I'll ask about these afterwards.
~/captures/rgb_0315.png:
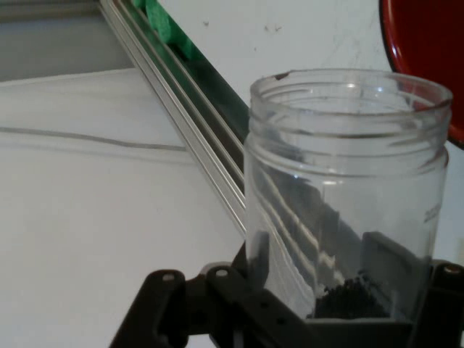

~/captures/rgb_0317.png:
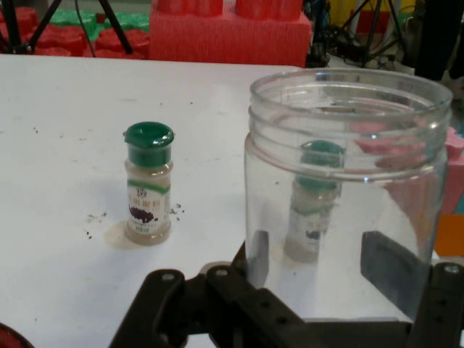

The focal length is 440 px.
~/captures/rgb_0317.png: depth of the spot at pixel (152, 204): 35.6 cm
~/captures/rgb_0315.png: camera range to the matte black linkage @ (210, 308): 13.5 cm
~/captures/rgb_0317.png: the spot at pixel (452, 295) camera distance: 11.8 cm
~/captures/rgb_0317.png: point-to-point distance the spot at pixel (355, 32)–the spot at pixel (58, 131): 280.4 cm
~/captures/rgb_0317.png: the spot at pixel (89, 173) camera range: 46.3 cm
